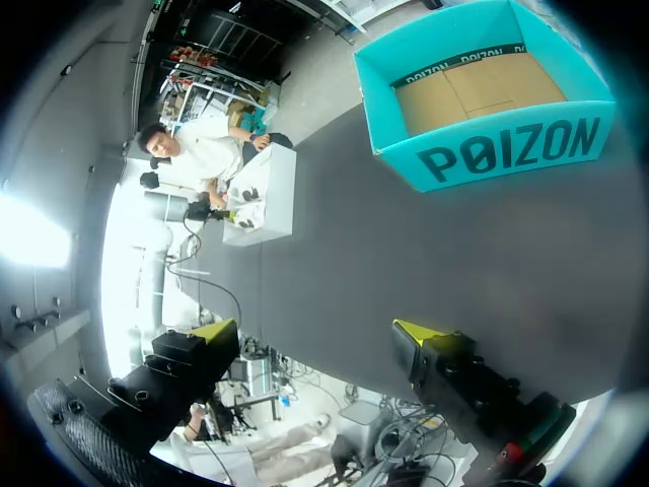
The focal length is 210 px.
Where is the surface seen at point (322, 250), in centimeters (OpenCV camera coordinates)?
(1.3, 1.1, 53.5)

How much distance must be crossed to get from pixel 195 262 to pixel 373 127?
2050 mm

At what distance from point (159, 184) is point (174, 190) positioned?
0.431m

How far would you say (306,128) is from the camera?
2.077 meters

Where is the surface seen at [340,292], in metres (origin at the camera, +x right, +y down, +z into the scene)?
(0.051, 0.106, 0.477)

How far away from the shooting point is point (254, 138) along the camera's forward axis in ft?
3.984

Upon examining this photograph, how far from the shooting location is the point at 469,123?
0.515ft

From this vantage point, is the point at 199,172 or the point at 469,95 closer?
the point at 469,95

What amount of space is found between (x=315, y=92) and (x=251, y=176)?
1999 millimetres

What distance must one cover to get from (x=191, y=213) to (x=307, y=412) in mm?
1892

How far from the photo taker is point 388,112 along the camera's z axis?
331mm

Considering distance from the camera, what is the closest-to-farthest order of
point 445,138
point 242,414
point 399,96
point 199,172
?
1. point 445,138
2. point 399,96
3. point 199,172
4. point 242,414

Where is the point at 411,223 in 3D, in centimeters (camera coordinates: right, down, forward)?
(17.2, -4.1, 36.7)

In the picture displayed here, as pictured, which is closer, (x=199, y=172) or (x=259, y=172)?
(x=259, y=172)

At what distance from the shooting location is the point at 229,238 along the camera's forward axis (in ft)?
2.804

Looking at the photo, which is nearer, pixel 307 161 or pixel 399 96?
pixel 399 96

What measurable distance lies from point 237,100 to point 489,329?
386.3 cm

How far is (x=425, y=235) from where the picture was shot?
1.128 feet

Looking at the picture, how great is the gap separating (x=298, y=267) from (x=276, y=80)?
374.0 centimetres

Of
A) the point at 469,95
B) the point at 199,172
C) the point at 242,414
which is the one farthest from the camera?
the point at 242,414

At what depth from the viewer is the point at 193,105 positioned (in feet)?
8.390

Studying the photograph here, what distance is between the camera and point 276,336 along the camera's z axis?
0.655 meters

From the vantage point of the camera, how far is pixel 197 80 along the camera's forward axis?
209.1 cm
